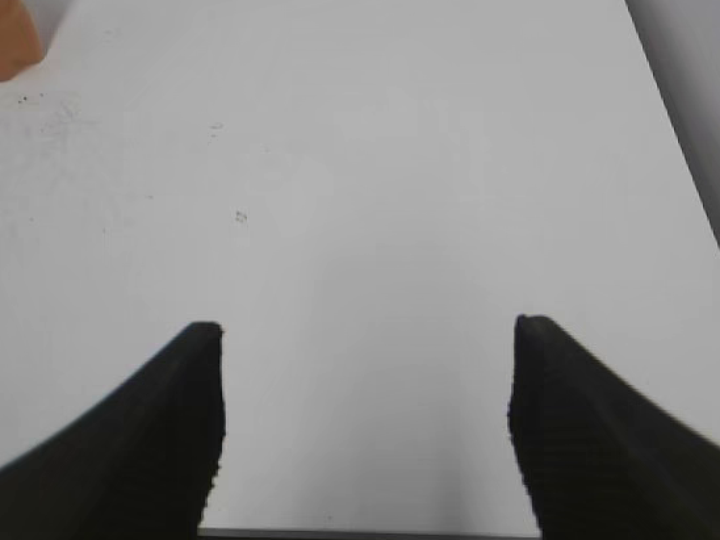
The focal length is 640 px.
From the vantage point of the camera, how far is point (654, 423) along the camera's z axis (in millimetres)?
83

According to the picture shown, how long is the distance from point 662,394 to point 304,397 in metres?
0.20

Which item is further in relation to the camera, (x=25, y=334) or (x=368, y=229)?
(x=368, y=229)

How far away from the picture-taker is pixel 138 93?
47.5 centimetres

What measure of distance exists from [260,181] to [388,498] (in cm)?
22.0

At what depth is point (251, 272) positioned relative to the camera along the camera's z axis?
0.40 metres

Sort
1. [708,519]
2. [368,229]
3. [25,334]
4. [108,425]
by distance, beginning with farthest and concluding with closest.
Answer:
[368,229], [25,334], [108,425], [708,519]

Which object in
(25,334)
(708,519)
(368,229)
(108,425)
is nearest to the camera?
(708,519)

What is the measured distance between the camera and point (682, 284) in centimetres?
41.7

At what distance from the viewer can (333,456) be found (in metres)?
0.34

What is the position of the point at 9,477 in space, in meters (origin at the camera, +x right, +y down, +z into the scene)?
(-0.039, 0.023, 0.074)

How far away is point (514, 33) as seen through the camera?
21.87 inches

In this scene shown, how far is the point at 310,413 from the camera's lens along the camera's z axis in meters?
0.35

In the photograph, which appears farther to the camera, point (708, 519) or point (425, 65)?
point (425, 65)

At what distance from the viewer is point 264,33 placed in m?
0.53

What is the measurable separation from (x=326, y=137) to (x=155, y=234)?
0.14 m

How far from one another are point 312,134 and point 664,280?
26.0cm

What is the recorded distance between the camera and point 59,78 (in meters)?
0.48

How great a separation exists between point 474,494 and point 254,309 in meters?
0.16

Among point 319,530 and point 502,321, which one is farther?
point 502,321

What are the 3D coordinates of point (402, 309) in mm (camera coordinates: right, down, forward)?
(26, 24, 391)

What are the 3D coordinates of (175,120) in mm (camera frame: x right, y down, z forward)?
(-132, -108, 463)

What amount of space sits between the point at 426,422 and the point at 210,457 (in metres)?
0.25
